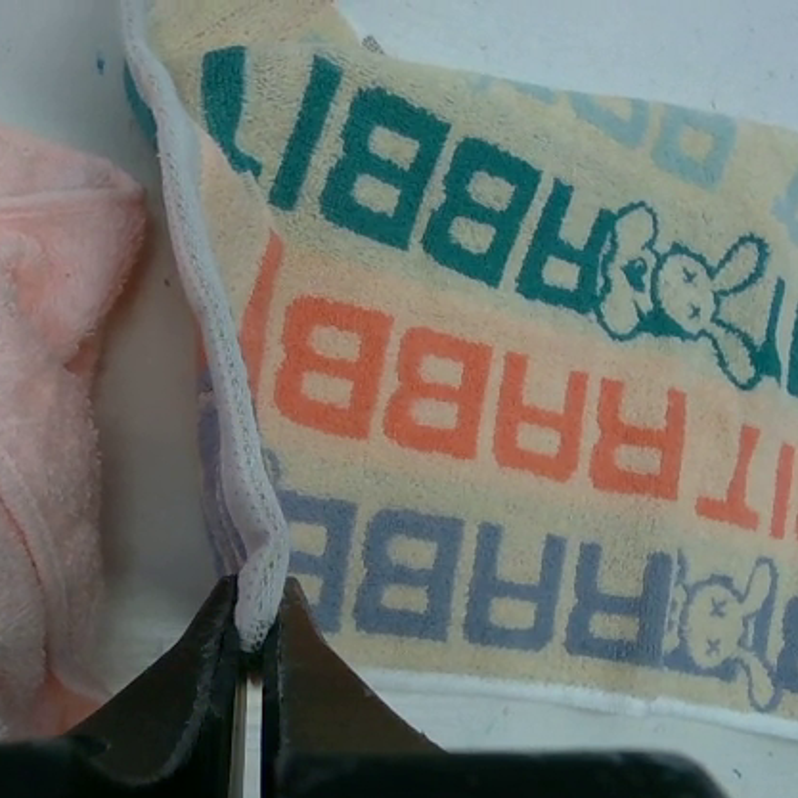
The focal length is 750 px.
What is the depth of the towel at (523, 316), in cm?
25.8
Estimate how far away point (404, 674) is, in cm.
23.2
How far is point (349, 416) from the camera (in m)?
0.225
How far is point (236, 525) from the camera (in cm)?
13.9
